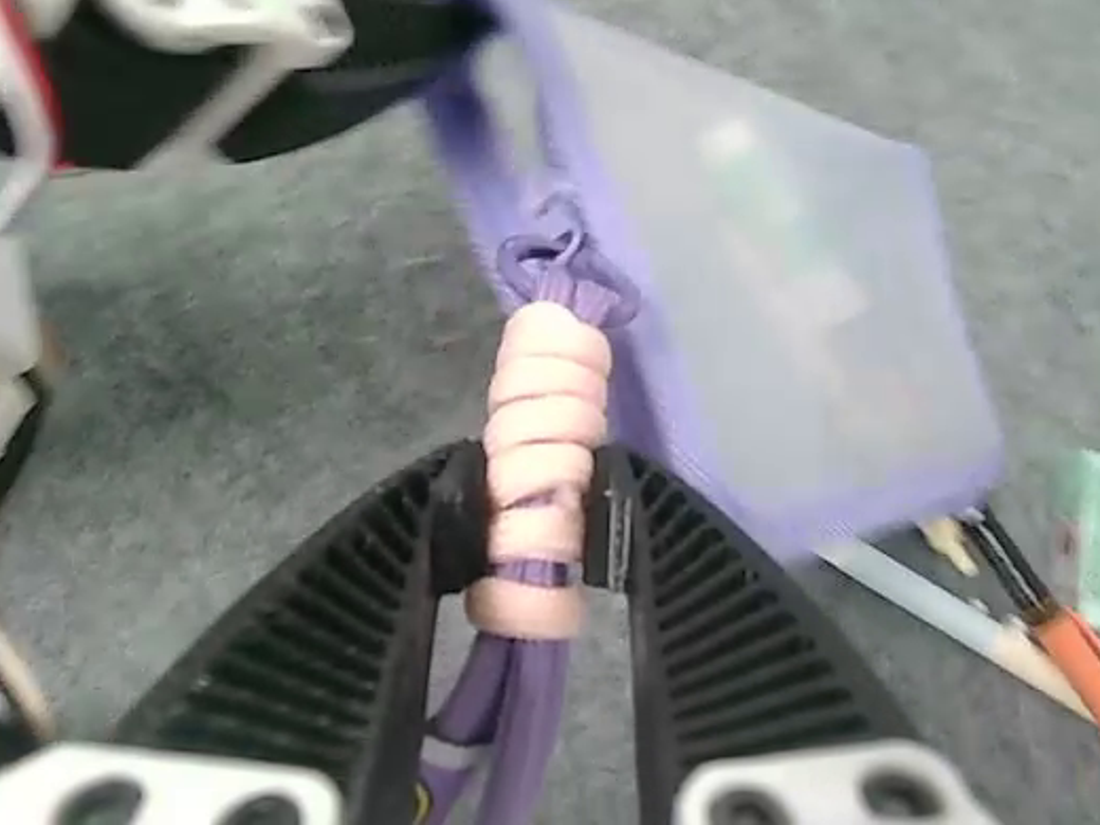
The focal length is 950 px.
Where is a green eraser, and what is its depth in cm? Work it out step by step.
Pixel: (1096, 485)
Edges: (1092, 451), (1092, 625)
Apparent size = 625 - 451 = 174 px
Actual size ≈ 5.7 cm
Distance = focal length * actual size / apparent size = 950 * 5.7 / 174 = 31.1 cm
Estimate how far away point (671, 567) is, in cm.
10.8
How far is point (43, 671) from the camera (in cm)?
26.6
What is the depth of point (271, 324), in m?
0.303
